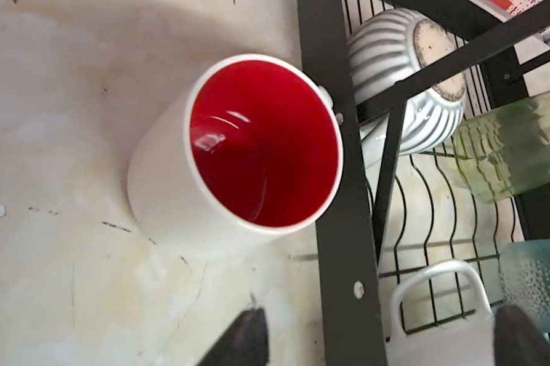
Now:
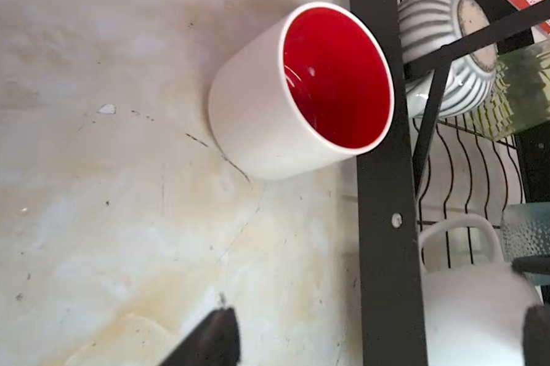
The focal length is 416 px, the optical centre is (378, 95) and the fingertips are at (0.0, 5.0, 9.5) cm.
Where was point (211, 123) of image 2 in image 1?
[132, 204]
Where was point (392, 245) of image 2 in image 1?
[356, 318]
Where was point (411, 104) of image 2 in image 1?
[368, 150]
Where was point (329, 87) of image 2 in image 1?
[267, 143]
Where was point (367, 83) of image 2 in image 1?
[309, 138]
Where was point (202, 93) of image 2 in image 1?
[121, 169]
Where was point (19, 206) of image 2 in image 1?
out of view
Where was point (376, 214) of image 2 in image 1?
[336, 281]
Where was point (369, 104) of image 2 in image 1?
[313, 165]
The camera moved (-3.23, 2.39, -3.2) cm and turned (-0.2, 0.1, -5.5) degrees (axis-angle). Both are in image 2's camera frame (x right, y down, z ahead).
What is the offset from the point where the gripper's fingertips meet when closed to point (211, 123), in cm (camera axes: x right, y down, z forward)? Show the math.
Same point in image 1: (132, 204)
Lens distortion: small
Corrected for the turn = (132, 204) rotated by (0.2, -0.1, 5.5) degrees = (122, 178)
Parallax in x = 122 - 211 = -89 px
Pixels from centre = 122 - 378 = -256 px
Depth = (focal length * move right - pixels from centre * move ahead) / parallax = (416 * (-3.23) - (-256) * (-3.2)) / (-89) = (-1343.68 - 819.2) / (-89) = -2162.88 / (-89) = 24.3 cm
Right of the camera = (x - centre x) * depth / focal length = (211 - 378) * 24.3 / 416 = -9.8 cm
Down from the camera = (y - centre y) * depth / focal length = (123 - 95) * 24.3 / 416 = 1.6 cm
Offset = (right, down, depth) - fingertips = (-9.8, 1.6, 24.3) - (0.0, 5.0, 9.5) = (-9.8, -3.4, 14.8) cm
Is that point where the fingertips would close? no
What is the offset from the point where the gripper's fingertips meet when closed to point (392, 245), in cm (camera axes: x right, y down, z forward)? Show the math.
Same point in image 1: (356, 318)
Lens distortion: small
Corrected for the turn = (356, 318) rotated by (0.2, -0.1, 5.5) degrees = (334, 313)
Parallax in y = 313 - 245 = 68 px
Pixels from centre = 313 - 95 = 218 px
Depth = (focal length * move down - pixels from centre * move ahead) / parallax = (416 * 2.39 - 218 * (-3.2)) / 68 = (994.24 - (-697.6)) / 68 = 1691.84 / 68 = 24.9 cm
Right of the camera ≈ 0.9 cm
Down from the camera ≈ 8.4 cm
Offset = (right, down, depth) - fingertips = (0.9, 8.4, 24.9) - (0.0, 5.0, 9.5) = (0.9, 3.4, 15.4) cm
Is that point where the fingertips would close? no
